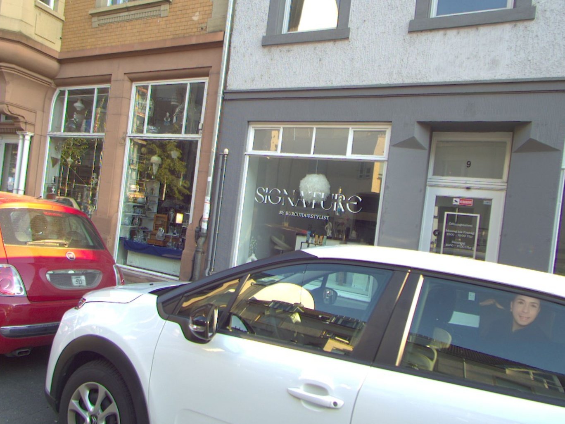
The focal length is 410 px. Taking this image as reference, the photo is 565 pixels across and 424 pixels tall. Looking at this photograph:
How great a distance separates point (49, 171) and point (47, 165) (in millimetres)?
200

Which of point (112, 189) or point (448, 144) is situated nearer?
point (448, 144)

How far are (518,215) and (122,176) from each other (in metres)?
6.93

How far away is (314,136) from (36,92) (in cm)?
672

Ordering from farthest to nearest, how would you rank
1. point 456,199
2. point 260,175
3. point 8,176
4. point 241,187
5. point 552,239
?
point 8,176 → point 260,175 → point 241,187 → point 456,199 → point 552,239

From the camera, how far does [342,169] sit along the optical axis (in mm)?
10078

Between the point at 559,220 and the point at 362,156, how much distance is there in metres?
2.56

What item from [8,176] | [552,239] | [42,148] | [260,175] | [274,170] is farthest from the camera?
[8,176]

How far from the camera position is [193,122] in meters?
7.86

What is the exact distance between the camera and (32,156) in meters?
9.01

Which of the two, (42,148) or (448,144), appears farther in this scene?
(42,148)

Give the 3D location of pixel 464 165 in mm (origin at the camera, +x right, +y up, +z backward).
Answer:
(2610, 646, -6116)

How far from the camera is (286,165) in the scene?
8944mm

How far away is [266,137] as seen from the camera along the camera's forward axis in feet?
23.9

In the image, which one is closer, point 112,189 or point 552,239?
point 552,239

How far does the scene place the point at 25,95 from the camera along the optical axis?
8.77 m

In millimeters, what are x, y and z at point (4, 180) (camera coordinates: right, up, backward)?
(-7121, 784, -9979)

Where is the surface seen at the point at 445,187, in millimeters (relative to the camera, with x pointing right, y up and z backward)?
(2372, 342, -6164)

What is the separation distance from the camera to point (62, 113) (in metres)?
9.33

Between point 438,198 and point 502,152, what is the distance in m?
1.00

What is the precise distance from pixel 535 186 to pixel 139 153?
23.2 ft

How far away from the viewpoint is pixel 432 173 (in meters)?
6.28

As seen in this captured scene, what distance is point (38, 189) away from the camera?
9.14 m
